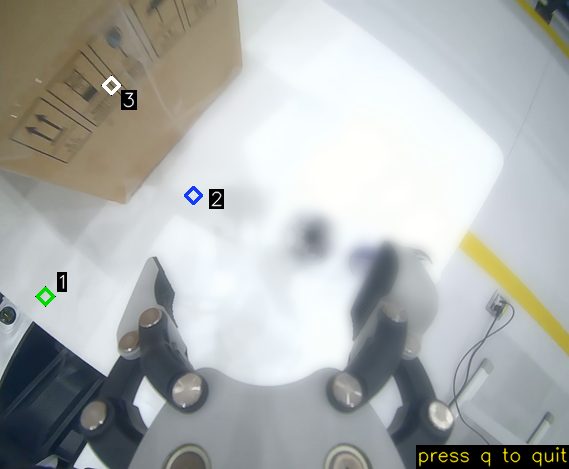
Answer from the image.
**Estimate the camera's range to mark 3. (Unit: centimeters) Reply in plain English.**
It's roughly 14.5cm from the lens.

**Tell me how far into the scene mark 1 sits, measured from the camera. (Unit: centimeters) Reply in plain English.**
Close to 26.6cm.

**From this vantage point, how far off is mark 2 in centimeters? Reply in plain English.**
About 28.0cm.

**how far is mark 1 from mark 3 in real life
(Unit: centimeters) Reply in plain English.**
approx 29.2cm

